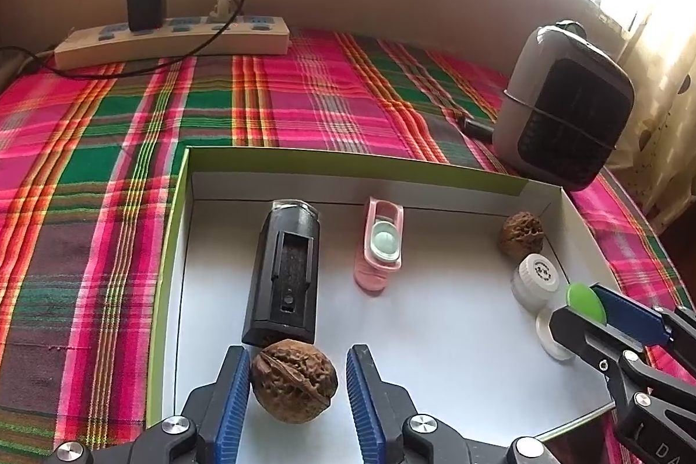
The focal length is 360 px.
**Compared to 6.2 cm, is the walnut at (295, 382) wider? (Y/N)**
N

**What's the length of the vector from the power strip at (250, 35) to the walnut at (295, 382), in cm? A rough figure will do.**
33 cm

